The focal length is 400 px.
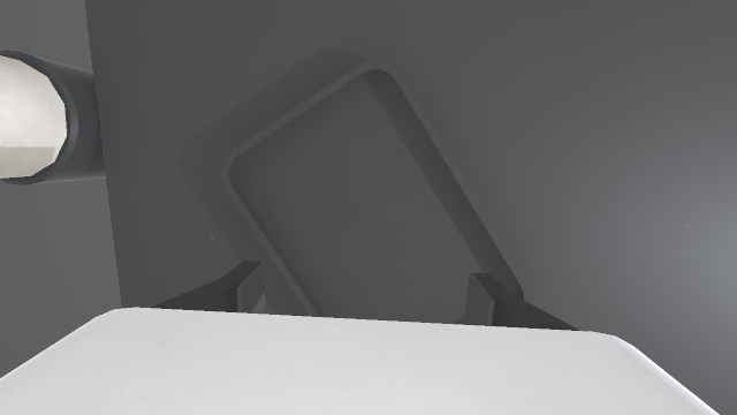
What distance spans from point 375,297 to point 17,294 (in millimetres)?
1557

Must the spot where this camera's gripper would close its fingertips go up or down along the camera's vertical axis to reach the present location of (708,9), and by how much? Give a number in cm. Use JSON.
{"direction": "up", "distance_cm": 16.4}

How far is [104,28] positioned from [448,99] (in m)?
0.24

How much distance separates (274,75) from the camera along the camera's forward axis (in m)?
0.28

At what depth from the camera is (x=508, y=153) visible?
0.28 meters

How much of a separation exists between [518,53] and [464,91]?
4.3 cm

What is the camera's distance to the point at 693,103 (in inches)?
10.70

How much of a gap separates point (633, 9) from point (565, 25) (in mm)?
44

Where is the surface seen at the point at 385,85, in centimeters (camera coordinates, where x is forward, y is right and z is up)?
(27.5, 1.1, 8.3)

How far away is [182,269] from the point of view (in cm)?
30.2

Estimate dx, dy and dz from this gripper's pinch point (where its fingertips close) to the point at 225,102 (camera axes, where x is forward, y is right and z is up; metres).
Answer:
(0.115, -0.100, 0.109)

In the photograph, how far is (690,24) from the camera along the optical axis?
26.5 centimetres

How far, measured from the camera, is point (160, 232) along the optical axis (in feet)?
0.98

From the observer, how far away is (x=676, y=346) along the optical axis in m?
0.29

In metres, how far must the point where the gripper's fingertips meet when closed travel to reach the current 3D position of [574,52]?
0.22

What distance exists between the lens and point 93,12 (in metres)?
0.28

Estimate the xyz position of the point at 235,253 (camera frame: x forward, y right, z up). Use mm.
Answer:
(299, -99, -34)

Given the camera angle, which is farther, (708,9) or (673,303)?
(673,303)

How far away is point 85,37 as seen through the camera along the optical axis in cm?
119.9

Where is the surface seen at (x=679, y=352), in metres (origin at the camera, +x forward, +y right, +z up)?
(0.295, 0.228, -0.106)

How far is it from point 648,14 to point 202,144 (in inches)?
12.43

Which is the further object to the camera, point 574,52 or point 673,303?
point 673,303

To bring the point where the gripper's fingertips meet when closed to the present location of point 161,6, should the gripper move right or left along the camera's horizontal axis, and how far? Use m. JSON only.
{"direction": "left", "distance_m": 0.141}

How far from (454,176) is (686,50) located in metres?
0.17
